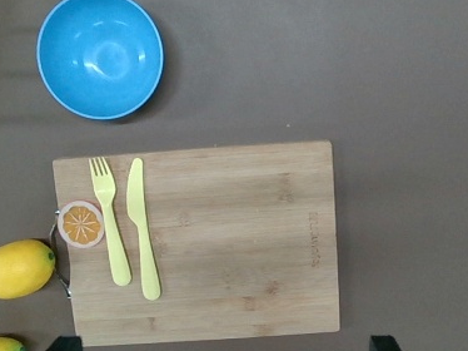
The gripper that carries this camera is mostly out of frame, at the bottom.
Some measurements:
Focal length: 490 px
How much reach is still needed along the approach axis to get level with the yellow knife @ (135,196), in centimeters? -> 40.9 centimeters
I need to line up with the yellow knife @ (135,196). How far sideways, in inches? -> 5.3 inches to the left
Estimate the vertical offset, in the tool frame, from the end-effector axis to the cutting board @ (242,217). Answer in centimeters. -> 3.9 centimeters down
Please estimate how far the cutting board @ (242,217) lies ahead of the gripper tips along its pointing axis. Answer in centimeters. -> 41.5 centimeters
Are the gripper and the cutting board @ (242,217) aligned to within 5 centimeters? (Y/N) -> Y
